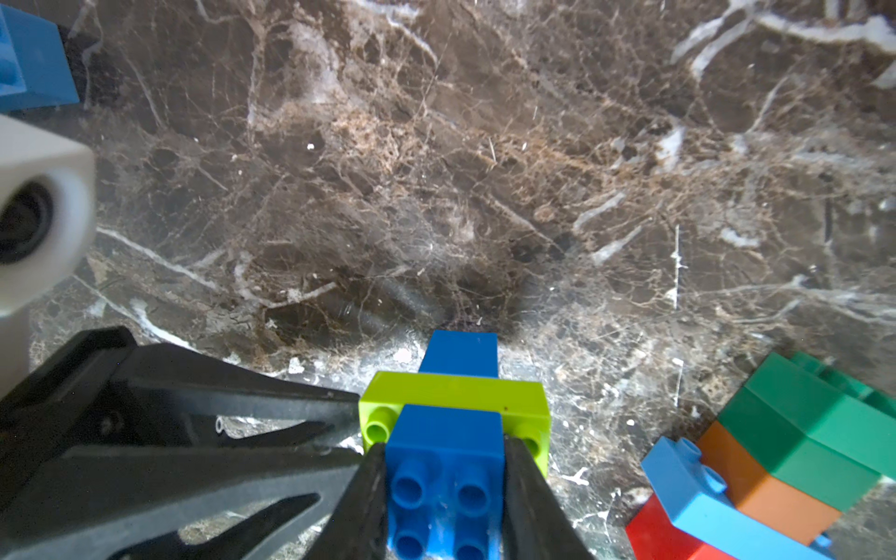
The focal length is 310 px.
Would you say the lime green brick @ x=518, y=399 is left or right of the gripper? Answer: right
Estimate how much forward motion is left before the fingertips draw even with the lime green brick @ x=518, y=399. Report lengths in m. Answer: 0.016
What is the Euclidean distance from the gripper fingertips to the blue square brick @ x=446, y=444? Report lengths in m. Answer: 0.013
